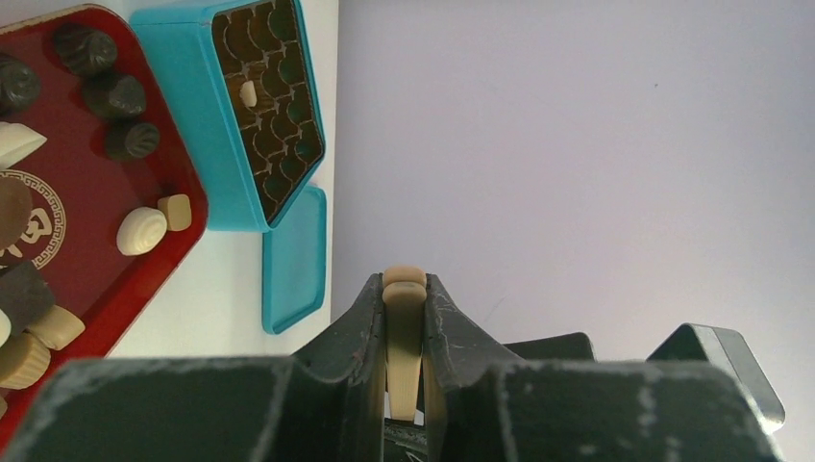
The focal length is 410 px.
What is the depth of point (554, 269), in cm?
73.2
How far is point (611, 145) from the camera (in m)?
0.711
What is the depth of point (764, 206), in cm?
68.2
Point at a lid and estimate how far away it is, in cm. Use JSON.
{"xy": [295, 240], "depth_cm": 55.6}
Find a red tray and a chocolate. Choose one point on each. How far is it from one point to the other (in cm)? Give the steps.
Red tray: at (88, 188), depth ≈ 24.7 cm
Chocolate: at (86, 48), depth ≈ 22.7 cm
Gap across the image ≈ 7.7 cm
Depth gap = 24.7 - 22.7 = 2.0 cm
Straight-line distance = √(gap across the image² + depth gap²) = √(7.7² + 2.0²) = 8.0 cm
